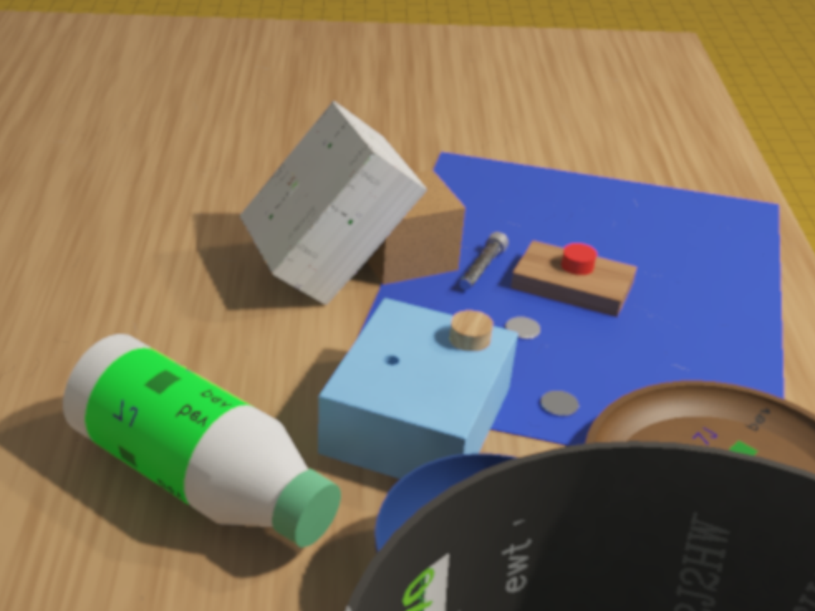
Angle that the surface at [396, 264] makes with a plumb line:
0°
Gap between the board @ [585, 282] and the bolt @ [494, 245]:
1.3 cm
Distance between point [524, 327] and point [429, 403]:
12.6 cm
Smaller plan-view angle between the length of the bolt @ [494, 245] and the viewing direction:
22°
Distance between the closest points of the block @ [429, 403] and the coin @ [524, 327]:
4.2 cm
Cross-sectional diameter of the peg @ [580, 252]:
1.9 cm
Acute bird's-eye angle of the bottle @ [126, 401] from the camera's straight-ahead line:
57°
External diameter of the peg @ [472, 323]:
2.0 cm
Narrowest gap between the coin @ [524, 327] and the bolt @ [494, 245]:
3.1 cm
